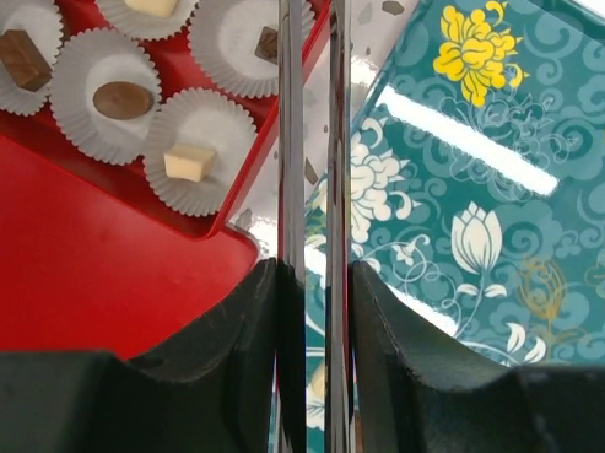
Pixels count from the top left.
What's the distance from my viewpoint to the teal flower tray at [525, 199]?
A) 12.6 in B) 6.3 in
A
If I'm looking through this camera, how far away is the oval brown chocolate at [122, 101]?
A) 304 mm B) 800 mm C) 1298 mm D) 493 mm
A
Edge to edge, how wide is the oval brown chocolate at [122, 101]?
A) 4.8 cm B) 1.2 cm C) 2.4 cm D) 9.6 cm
C
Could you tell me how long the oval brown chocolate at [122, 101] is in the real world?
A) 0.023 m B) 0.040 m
B
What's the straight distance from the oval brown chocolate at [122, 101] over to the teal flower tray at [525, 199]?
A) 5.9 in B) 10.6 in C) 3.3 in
B
